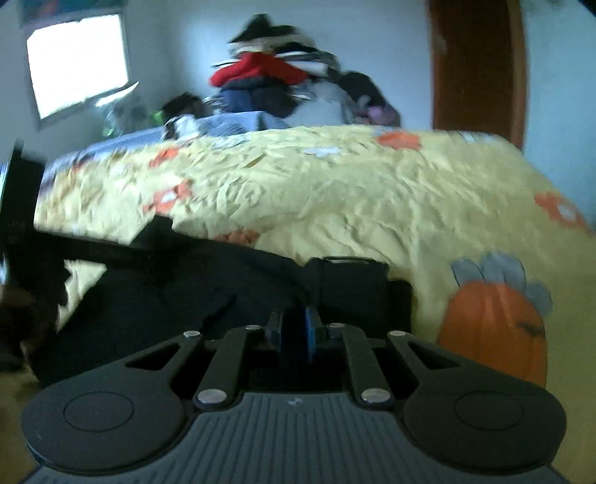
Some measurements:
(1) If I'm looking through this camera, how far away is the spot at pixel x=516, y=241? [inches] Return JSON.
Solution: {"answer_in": 8.0}
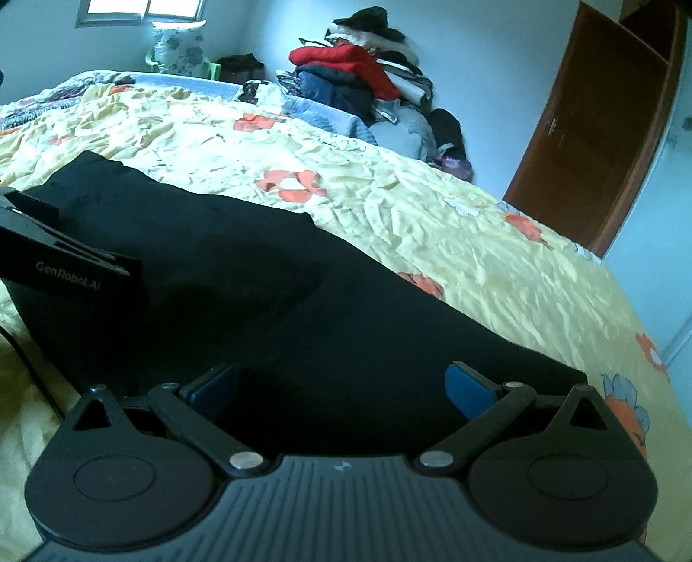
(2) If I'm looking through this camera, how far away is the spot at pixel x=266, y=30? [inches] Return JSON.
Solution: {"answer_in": 81.2}
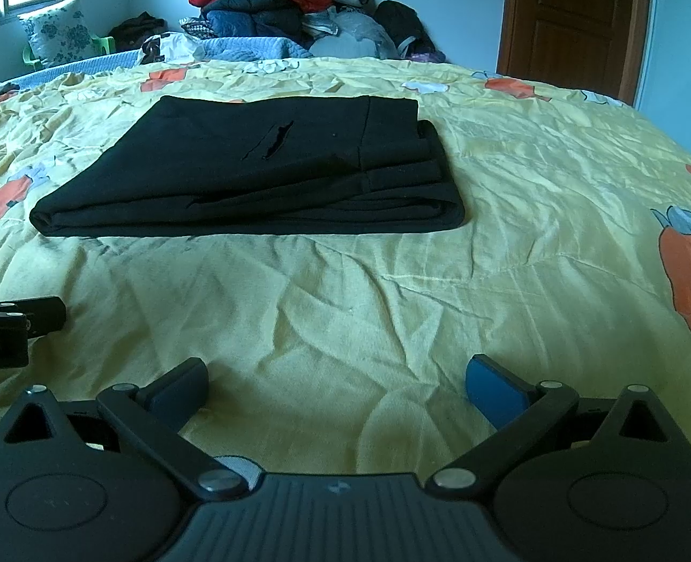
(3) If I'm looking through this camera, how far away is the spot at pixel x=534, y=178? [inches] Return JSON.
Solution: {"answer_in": 10.4}
